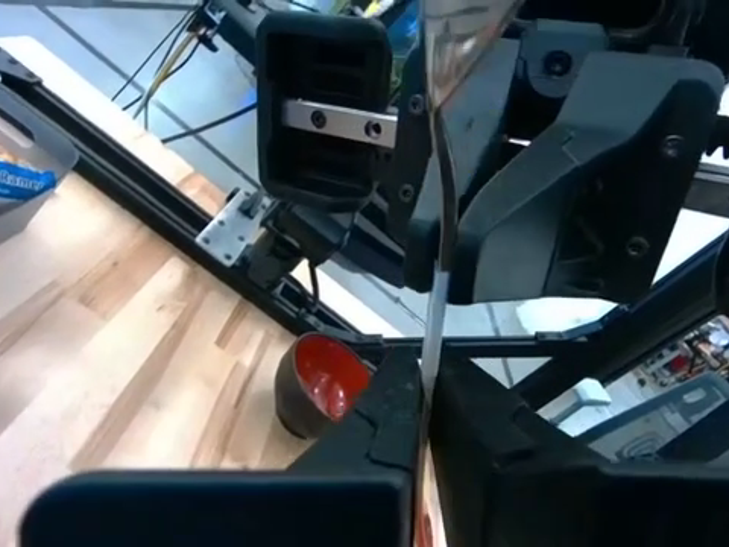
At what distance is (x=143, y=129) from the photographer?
0.660m

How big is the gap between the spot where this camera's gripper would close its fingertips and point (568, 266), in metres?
0.045

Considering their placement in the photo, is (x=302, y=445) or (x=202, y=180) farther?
(x=202, y=180)

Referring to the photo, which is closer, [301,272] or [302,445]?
[302,445]

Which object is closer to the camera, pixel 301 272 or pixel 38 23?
pixel 301 272

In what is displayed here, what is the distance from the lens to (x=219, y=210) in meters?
0.651

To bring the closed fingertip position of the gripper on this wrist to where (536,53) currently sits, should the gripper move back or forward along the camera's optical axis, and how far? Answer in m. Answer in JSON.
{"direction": "forward", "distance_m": 0.026}

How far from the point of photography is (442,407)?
0.080 m

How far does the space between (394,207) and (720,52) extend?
0.414 ft

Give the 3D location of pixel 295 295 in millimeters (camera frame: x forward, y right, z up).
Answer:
(625, -87, -28)

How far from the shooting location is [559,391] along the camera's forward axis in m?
0.618

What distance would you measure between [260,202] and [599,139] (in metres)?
0.649

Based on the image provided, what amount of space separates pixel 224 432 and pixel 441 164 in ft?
1.311

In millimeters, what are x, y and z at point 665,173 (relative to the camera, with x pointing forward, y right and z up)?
(111, 69, 23)

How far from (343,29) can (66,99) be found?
571 mm

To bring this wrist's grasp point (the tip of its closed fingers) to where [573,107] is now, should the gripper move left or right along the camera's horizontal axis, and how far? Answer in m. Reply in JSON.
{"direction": "right", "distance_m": 0.035}

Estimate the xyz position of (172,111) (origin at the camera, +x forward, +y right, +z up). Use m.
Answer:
(2.382, -0.925, 0.779)

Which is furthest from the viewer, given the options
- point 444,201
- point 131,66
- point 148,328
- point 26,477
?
point 131,66

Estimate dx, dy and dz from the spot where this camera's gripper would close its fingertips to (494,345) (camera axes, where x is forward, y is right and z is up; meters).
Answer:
(0.490, 0.147, -0.068)

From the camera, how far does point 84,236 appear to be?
0.475 meters

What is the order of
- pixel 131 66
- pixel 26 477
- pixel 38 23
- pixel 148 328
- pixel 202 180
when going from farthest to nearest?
1. pixel 131 66
2. pixel 38 23
3. pixel 202 180
4. pixel 148 328
5. pixel 26 477

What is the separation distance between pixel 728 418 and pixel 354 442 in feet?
2.382

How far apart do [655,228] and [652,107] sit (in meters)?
0.029

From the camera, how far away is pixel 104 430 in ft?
1.180

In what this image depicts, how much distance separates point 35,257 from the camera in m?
0.419

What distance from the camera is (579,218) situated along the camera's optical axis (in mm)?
122

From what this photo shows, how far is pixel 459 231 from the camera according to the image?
0.089 meters
